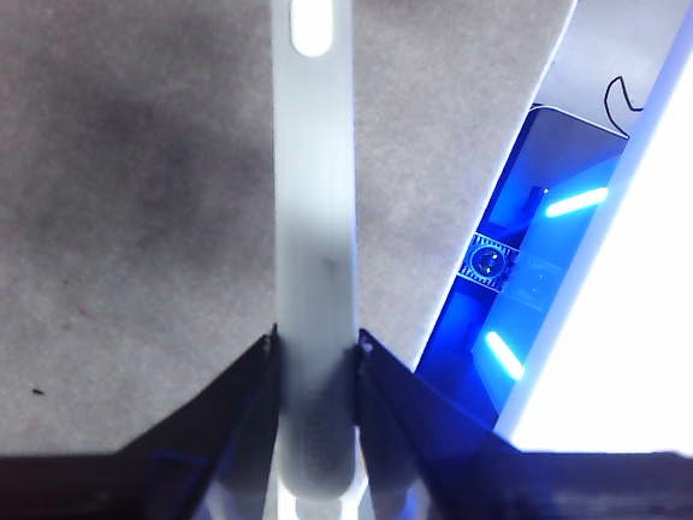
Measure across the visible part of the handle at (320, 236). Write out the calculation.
Actual size ≈ 1.7 cm
Edge pixels: (275, 238), (355, 235)
Apparent size = sqrt((355 - 275)^2 + (238 - 235)^2) = 80 px
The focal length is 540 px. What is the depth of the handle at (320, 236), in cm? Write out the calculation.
Depth = focal length * actual size / apparent size = 540 * 1.7 / 80 = 11.5 cm
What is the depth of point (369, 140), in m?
0.24
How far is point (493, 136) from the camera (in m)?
0.24
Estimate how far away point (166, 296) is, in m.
0.25
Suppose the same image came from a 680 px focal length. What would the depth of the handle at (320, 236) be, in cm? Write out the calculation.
Depth = focal length * actual size / apparent size = 680 * 1.7 / 80 = 14.4 cm
